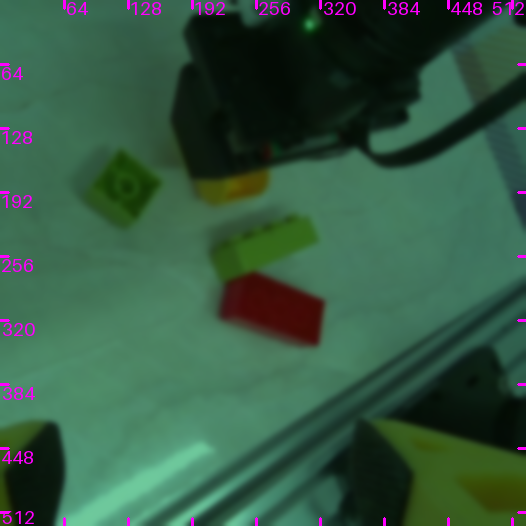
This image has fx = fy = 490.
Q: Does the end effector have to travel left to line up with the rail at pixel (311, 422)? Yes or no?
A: no
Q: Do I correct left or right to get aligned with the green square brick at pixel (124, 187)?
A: left
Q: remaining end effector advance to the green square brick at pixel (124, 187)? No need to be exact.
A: approximately 20 cm
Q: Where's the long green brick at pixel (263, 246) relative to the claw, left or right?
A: right
